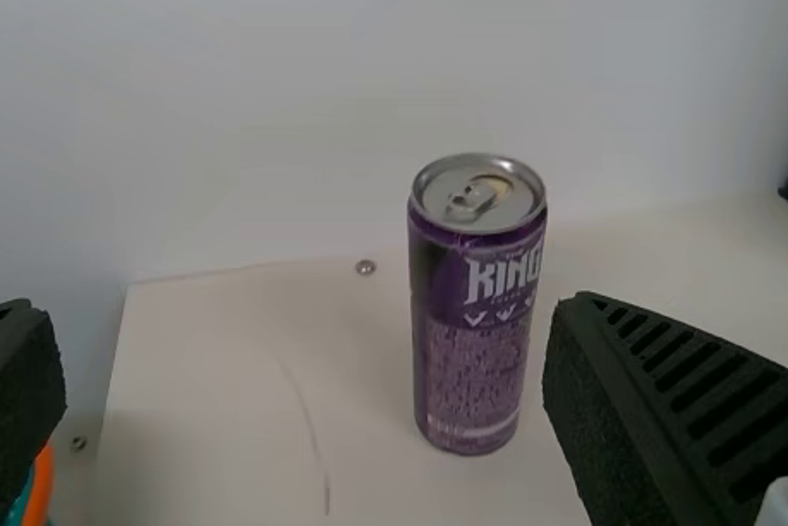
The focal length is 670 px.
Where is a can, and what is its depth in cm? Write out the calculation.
Pixel: (478, 208)
Edge pixels: (412, 304), (533, 304)
Span in the image = 533 - 412 = 121 px
Real span ≈ 5.2 cm
Distance = focal length * real span / span in the image = 670 * 5.2 / 121 = 28.8 cm
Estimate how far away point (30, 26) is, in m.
0.36
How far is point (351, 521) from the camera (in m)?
0.33
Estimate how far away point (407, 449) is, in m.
0.36
